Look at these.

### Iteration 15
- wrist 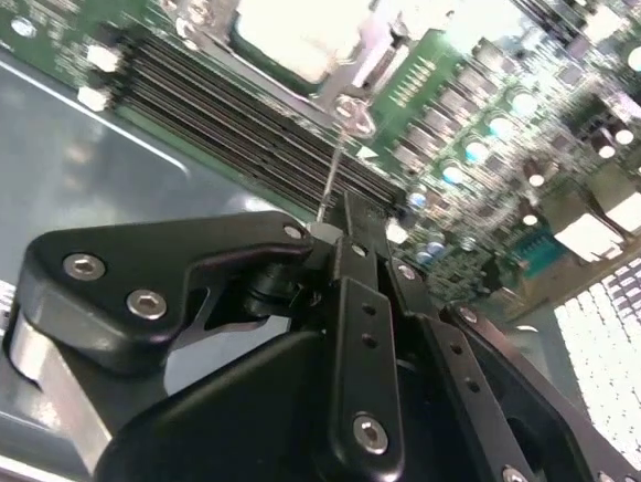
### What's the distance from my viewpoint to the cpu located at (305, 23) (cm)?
About 16.7 cm.


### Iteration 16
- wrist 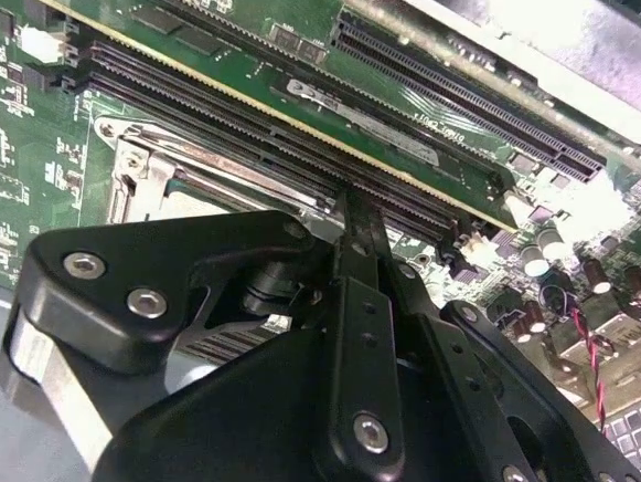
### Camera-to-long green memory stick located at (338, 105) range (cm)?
About 12.6 cm.

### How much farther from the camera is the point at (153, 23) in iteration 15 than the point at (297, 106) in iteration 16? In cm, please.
6.7 cm.

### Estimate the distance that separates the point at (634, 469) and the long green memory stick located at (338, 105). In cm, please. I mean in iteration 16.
About 11.0 cm.

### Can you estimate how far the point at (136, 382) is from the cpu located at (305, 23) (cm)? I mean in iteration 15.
About 14.5 cm.

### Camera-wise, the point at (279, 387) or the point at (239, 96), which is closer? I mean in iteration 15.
The point at (279, 387).

